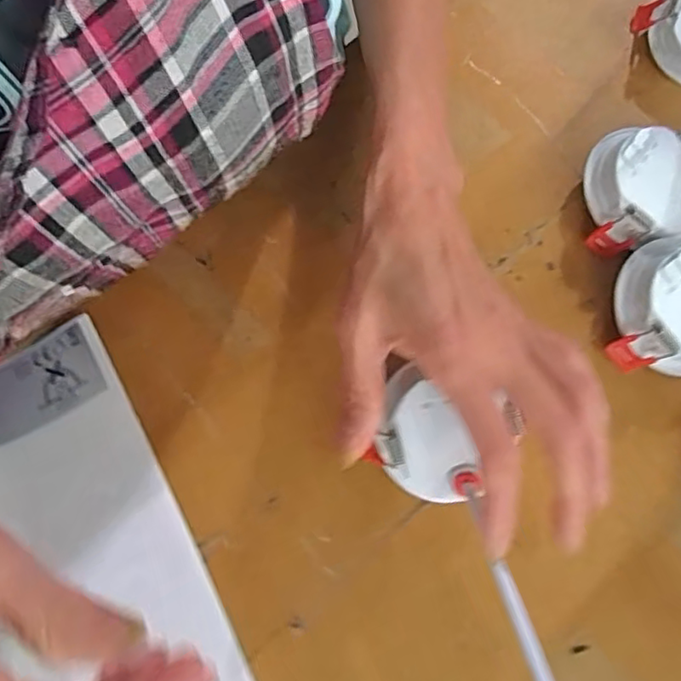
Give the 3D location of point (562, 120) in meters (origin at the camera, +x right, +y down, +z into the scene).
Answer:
(0.139, -0.138, 0.339)

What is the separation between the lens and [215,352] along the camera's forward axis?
1.083 feet

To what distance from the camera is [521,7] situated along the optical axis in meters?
0.36

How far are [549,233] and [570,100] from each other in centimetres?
9.4

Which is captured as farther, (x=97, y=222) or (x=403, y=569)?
(x=403, y=569)

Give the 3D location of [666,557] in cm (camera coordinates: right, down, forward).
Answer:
(16.0, 10.2, 29.6)

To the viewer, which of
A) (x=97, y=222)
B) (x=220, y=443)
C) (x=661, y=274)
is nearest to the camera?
(x=97, y=222)

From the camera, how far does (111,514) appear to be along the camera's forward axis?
12.36 inches

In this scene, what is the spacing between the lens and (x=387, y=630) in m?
0.30

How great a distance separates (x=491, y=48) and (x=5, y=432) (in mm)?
356

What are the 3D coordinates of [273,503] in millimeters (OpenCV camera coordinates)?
(-31, 77, 316)

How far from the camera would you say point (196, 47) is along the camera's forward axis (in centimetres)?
18.0

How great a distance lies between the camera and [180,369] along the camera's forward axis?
33.0 cm

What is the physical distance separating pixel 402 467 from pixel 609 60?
0.936 ft

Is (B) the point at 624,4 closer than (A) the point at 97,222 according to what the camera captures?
No

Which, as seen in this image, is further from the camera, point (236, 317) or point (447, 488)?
point (236, 317)

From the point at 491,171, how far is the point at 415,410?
151 mm

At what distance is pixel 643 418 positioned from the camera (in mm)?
311

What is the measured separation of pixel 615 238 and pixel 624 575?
0.560 ft

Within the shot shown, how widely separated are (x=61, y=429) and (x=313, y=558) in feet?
0.47

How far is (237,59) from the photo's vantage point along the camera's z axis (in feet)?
0.62

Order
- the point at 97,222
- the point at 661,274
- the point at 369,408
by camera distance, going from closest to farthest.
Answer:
the point at 97,222 → the point at 369,408 → the point at 661,274

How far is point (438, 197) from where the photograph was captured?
264mm
